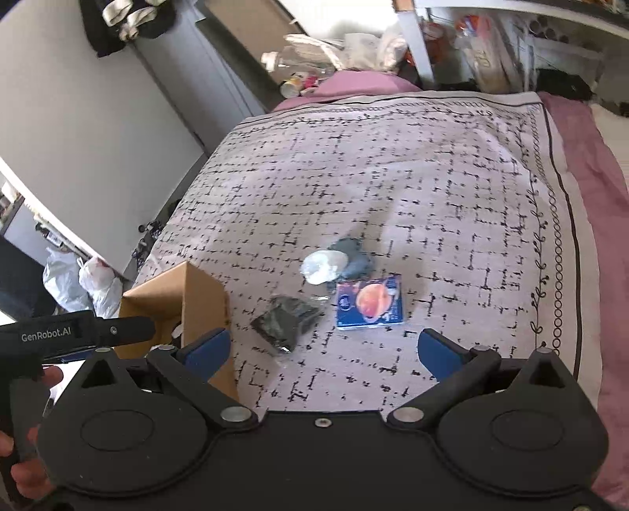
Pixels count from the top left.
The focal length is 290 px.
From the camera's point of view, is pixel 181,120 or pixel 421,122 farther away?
pixel 181,120

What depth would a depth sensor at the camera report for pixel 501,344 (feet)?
0.8

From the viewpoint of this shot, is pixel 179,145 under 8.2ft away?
Yes.

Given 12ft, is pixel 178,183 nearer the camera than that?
Yes.

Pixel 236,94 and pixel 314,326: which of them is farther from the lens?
pixel 236,94

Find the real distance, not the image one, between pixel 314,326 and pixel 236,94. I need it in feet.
4.5

